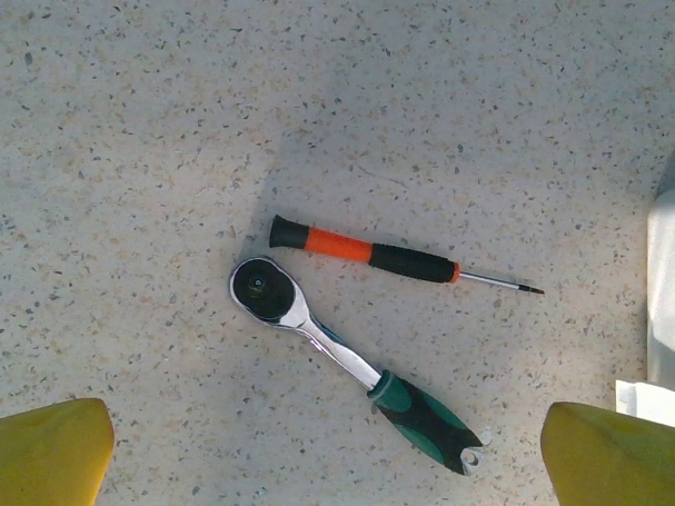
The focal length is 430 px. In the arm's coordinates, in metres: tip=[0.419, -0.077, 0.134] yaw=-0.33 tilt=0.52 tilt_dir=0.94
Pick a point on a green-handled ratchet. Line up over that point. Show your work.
Green-handled ratchet: pixel (264, 289)
Spot straight below the gripper: (284, 342)
Error right in the image ~ -0.011 m
Error up in the image ~ 0.026 m
Image right, in the arm's axes = (cos(yaw), sin(yaw)) = (cos(-0.33), sin(-0.33)) = (0.946, -0.324)
Image up, in the arm's axes = (-sin(yaw), cos(yaw)) = (0.324, 0.946)
Move = error right * image right + error up * image up = -0.011 * (0.946, -0.324) + 0.026 * (0.324, 0.946) = (-0.002, 0.028) m
New position = tip + move = (0.419, -0.077) + (-0.002, 0.028) = (0.417, -0.049) m
Length of the move = sqrt((-0.002)**2 + 0.028**2) = 0.028 m
Already lined up (within 0.02 m)? 0.028 >= 0.02, so no
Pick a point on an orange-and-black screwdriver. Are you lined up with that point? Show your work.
Orange-and-black screwdriver: pixel (422, 266)
Spot straight below the gripper: (284, 342)
Error right in the image ~ 0.066 m
Error up in the image ~ 0.038 m
Image right, in the arm's axes = (cos(yaw), sin(yaw)) = (cos(-0.33), sin(-0.33)) = (0.946, -0.324)
Image up, in the arm's axes = (-sin(yaw), cos(yaw)) = (0.324, 0.946)
Move = error right * image right + error up * image up = 0.066 * (0.946, -0.324) + 0.038 * (0.324, 0.946) = (0.075, 0.015) m
New position = tip + move = (0.419, -0.077) + (0.075, 0.015) = (0.494, -0.062) m
Length of the move = sqrt(0.075**2 + 0.015**2) = 0.076 m
Lined up (within 0.02 m)? 0.076 >= 0.02, so no
